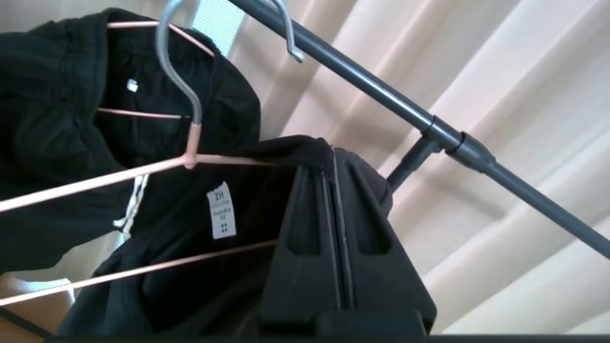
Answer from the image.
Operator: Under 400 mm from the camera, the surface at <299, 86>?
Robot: No.
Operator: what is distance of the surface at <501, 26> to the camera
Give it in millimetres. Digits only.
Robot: 439
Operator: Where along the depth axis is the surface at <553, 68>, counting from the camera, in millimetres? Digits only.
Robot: 443
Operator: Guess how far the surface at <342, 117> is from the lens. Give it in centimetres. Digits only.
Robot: 58.4
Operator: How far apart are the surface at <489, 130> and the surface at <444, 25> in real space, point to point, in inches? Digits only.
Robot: 7.5
